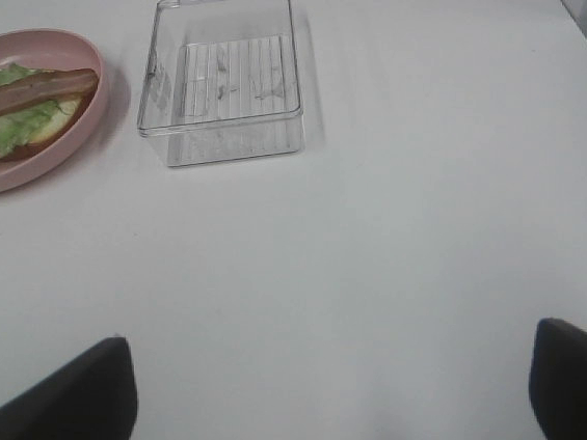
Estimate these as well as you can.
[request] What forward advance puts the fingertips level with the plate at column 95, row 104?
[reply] About 14.5in.
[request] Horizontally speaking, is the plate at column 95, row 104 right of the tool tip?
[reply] Nope.
